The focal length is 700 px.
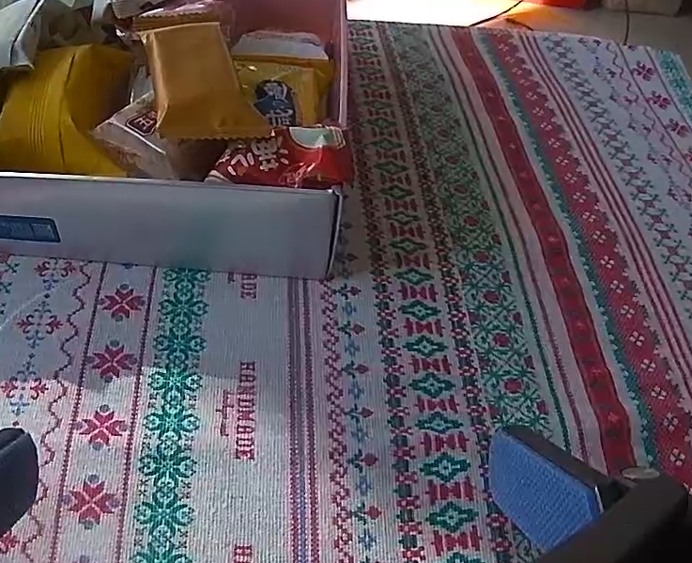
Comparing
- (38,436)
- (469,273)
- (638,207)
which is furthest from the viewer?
(638,207)

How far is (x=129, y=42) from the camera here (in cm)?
30.5

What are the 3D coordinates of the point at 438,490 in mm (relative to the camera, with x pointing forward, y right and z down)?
(219, 31, 67)

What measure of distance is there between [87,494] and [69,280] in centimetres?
9.3

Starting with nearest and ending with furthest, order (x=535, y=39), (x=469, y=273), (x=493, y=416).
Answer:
1. (x=493, y=416)
2. (x=469, y=273)
3. (x=535, y=39)

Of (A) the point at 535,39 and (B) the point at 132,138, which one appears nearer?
(B) the point at 132,138

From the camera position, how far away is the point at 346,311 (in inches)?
10.43

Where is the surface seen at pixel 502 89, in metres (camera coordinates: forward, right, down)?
(0.384, 0.091, -0.108)

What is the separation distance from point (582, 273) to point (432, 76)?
15.4cm

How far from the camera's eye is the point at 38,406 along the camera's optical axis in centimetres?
22.0

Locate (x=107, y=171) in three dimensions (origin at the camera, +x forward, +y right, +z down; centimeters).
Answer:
(26.3, -9.4, -4.4)

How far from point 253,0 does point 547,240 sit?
0.211m

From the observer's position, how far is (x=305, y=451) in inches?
8.77

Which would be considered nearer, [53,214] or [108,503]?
[108,503]

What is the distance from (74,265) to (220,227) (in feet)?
0.213

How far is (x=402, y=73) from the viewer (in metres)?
0.383

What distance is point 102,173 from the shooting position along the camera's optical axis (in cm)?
26.2

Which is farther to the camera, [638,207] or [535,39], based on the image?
[535,39]

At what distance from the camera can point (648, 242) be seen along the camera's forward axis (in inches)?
12.25

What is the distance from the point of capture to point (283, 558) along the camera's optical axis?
0.197m

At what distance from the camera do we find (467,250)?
29.2cm

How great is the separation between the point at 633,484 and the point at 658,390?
0.600 ft

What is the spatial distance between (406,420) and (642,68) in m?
0.316
